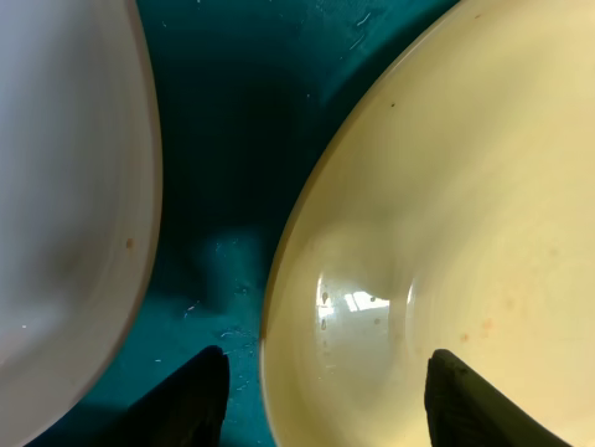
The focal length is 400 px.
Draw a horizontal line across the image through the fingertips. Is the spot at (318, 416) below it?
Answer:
Yes.
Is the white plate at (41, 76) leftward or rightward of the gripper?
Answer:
I'd say left.
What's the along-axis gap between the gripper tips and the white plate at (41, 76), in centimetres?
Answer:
Around 1.1 centimetres forward.
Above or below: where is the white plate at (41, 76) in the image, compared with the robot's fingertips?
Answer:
In the image, the white plate at (41, 76) is above the robot's fingertips.
